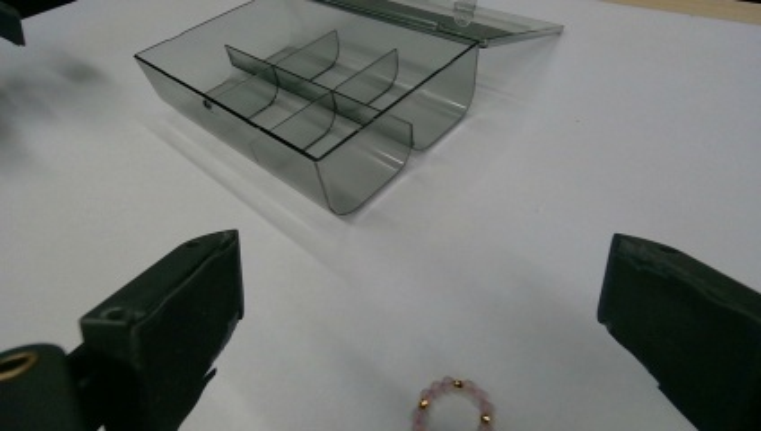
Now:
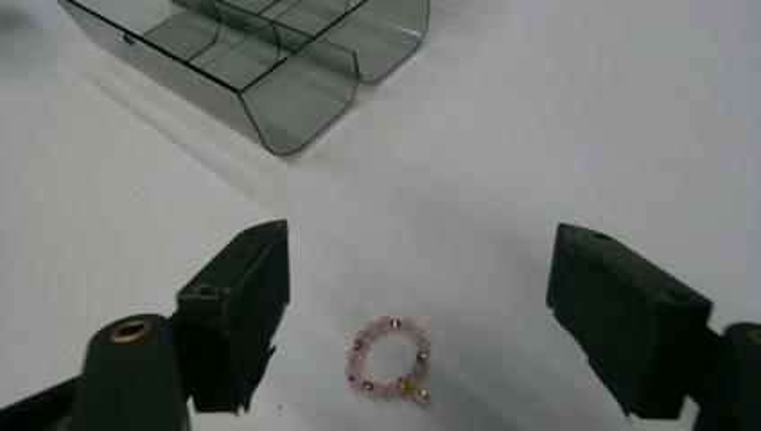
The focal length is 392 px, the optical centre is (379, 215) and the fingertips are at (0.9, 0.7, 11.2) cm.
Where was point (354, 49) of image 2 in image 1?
[411, 121]
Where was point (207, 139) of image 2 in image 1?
[267, 195]
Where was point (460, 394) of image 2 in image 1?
out of view
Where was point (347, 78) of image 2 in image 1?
[402, 145]
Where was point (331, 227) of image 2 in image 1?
[389, 285]
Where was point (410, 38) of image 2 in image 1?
[457, 111]
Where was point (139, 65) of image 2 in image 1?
[204, 122]
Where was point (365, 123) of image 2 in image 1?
[416, 186]
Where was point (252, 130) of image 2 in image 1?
[320, 192]
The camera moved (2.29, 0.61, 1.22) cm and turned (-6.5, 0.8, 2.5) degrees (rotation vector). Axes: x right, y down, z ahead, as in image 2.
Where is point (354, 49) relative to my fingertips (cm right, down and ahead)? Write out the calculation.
Same point in image 1: (411, 121)
Lens distortion: small
Corrected for the turn = (411, 121) rotated by (6.5, -0.8, -2.5) degrees = (401, 71)
Disparity in x = 401 - 354 = 47 px
Pixels from centre = 401 - 379 = 22 px
Depth = (focal length × move right - pixels from centre × move ahead) / disparity = (392 × 2.29 - 22 × 1.22) / 47 = (897.68 - 26.84) / 47 = 870.84 / 47 = 18.5 cm
Right of the camera = (x - centre x) × depth / focal length = (354 - 379) × 18.5 / 392 = -1.2 cm
Down from the camera = (y - centre y) × depth / focal length = (49 - 215) × 18.5 / 392 = -7.8 cm
From the fingertips = (right, down, depth) - fingertips = (-1.2, -7.8, 18.5) - (0.9, 0.7, 11.2) = (-2.1, -8.5, 7.3) cm
Between the fingers? no
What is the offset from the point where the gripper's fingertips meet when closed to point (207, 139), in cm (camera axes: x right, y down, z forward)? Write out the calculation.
Same point in image 1: (267, 195)
Lens distortion: small
Corrected for the turn = (267, 195) rotated by (6.5, -0.8, -2.5) degrees = (258, 155)
Disparity in x = 258 - 207 = 51 px
Pixels from centre = 258 - 379 = -121 px
Depth = (focal length × move right - pixels from centre × move ahead) / disparity = (392 × 2.29 - (-121) × 1.22) / 51 = (897.68 - (-147.62)) / 51 = 1045.3 / 51 = 20.5 cm
Right of the camera = (x - centre x) × depth / focal length = (207 - 379) × 20.5 / 392 = -9.0 cm
Down from the camera = (y - centre y) × depth / focal length = (139 - 215) × 20.5 / 392 = -4.0 cm
From the fingertips = (right, down, depth) - fingertips = (-9.0, -4.0, 20.5) - (0.9, 0.7, 11.2) = (-9.9, -4.7, 9.3) cm
Between the fingers? no
